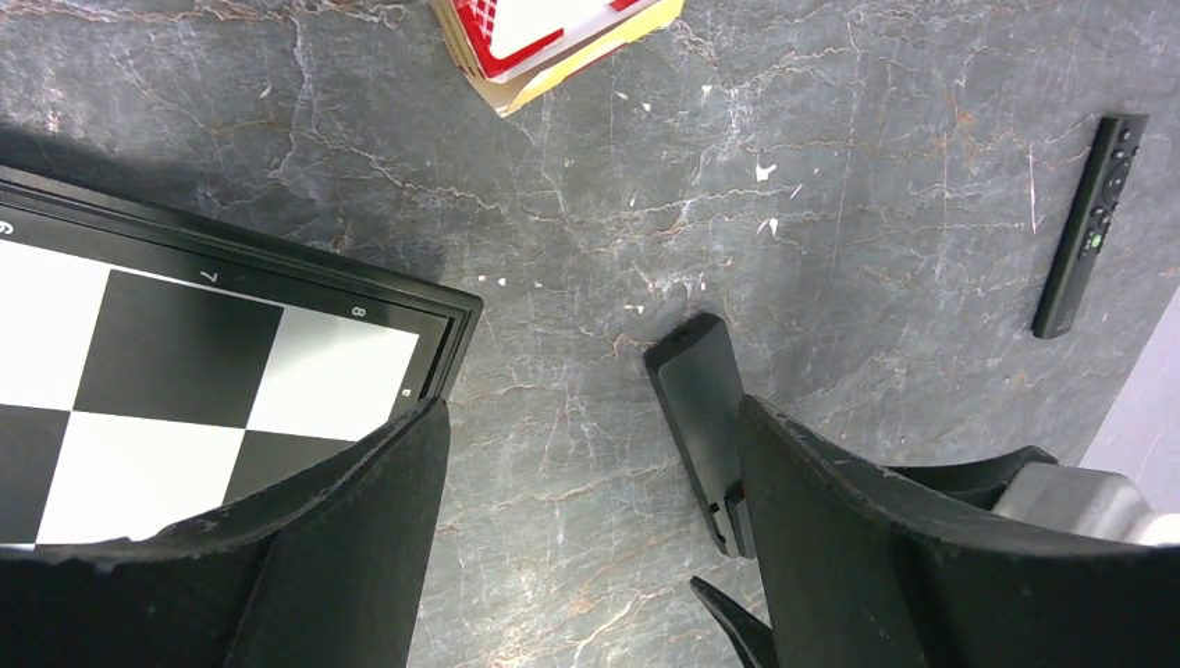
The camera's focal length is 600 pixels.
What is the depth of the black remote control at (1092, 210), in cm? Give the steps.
Real size: about 15.2 cm
Edge pixels: (1047, 339), (1127, 114)
Apparent size = sqrt((1127 - 1047)^2 + (339 - 114)^2) = 239 px
Distance from the camera = focal length * real size / apparent size = 600 * 15.2 / 239 = 38.2 cm
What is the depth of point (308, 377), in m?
0.16
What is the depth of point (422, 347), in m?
0.17
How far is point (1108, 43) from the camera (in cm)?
34.1
